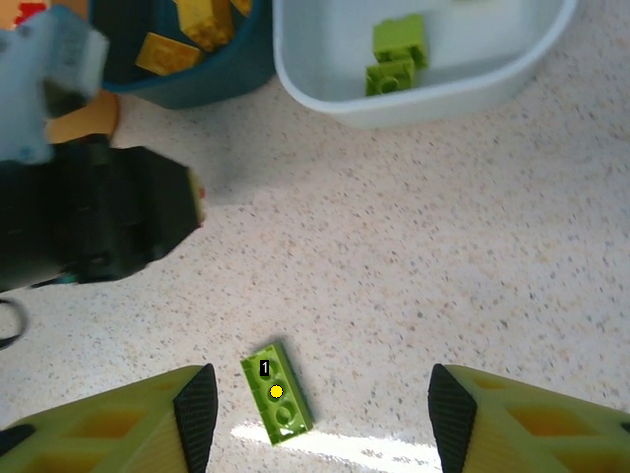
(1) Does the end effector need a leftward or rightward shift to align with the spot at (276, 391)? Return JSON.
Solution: {"answer": "left"}
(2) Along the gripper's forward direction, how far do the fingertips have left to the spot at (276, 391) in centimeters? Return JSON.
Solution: {"answer_cm": 13.3}
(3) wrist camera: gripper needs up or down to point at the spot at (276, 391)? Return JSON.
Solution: {"answer": "down"}
